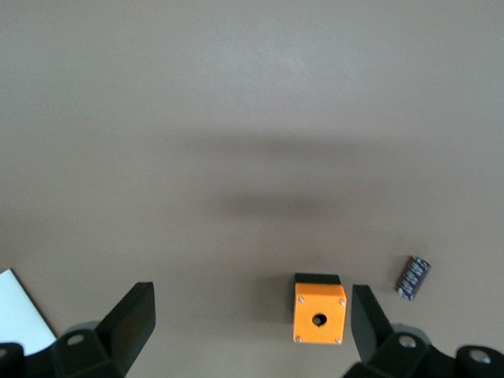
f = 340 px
> Reading this image like a line of Arabic text, which would you reach first, the small black cylinder at <414, 276> or the orange cube at <319, 313>?
the small black cylinder
> To approach the small black cylinder at <414, 276> from the side facing the orange cube at <319, 313>, do I come in from the right or left, in the camera view?
left
